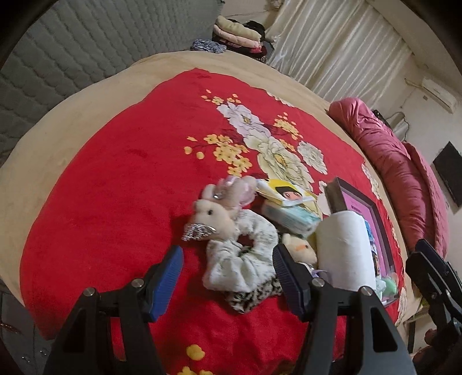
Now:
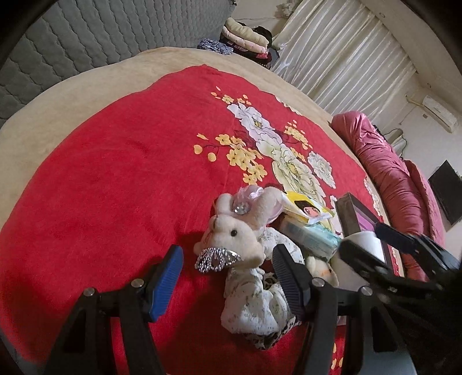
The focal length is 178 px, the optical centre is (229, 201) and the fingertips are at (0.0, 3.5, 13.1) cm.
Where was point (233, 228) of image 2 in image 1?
[209, 209]
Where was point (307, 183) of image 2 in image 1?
[295, 171]
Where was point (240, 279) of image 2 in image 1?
[217, 247]
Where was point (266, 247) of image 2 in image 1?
[240, 224]
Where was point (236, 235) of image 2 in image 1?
[212, 214]
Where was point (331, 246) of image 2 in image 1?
[305, 224]
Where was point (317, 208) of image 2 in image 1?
[299, 192]
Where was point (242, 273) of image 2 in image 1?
[218, 243]
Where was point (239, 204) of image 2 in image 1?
[218, 191]
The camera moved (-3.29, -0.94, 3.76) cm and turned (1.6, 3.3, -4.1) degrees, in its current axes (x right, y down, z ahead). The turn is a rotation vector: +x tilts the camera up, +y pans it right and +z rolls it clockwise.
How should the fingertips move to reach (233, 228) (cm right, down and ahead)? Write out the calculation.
Same point in image 1: (209, 209)
Lens distortion: small
Without the rotation = (209, 209) rotated by (-1.6, -3.3, 4.1) degrees = (198, 212)
Parallax in x = 198 − 233 = -35 px
Pixels from centre = 198 − 229 = -31 px
Depth = (focal length × move right − pixels from centre × move ahead) / parallax = (178 × (-3.29) − (-31) × 3.76) / (-35) = (-585.62 − (-116.56)) / (-35) = -469.06 / (-35) = 13.4 cm
Right of the camera = (x − centre x) × depth / focal length = (233 − 229) × 13.4 / 178 = 0.3 cm
Down from the camera = (y − centre y) × depth / focal length = (228 − 201) × 13.4 / 178 = 2.0 cm
Offset = (right, down, depth) − fingertips = (0.3, 2.0, 13.4) − (0.0, 3.5, 13.1) = (0.3, -1.5, 0.3) cm
Would closing now pinch that exact spot? maybe
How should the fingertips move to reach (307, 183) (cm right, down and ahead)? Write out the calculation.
Same point in image 1: (295, 171)
Lens distortion: too large to triangulate
Depth ≈ 32.9 cm
Right of the camera ≈ 15.7 cm
Down from the camera ≈ -3.6 cm
Offset = (right, down, depth) − fingertips = (15.7, -3.6, 32.9) − (0.0, 3.5, 13.1) = (15.7, -7.1, 19.8) cm
Would closing now pinch that exact spot? no
